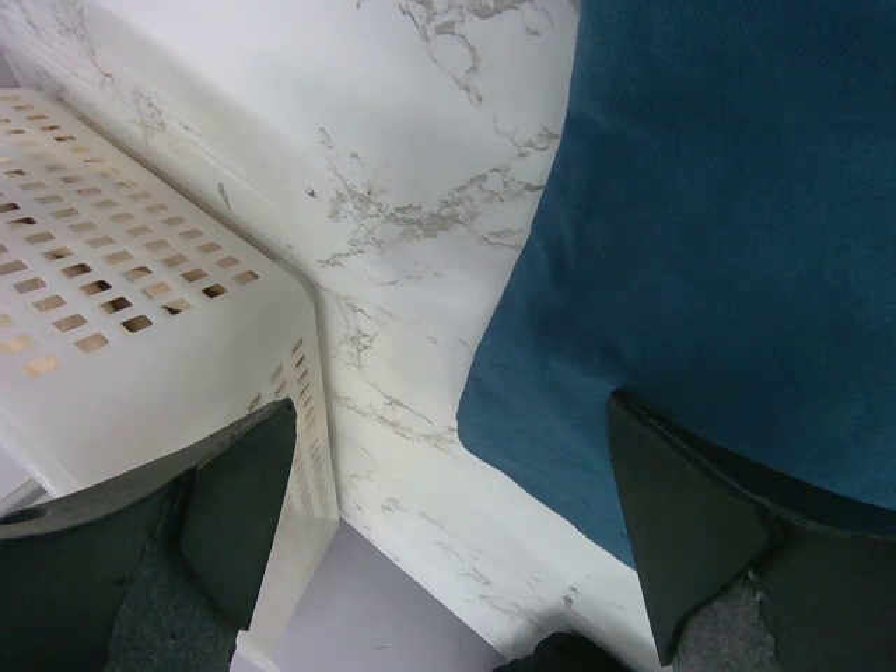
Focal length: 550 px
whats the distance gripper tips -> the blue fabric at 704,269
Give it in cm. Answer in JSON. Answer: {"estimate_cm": 7.3}
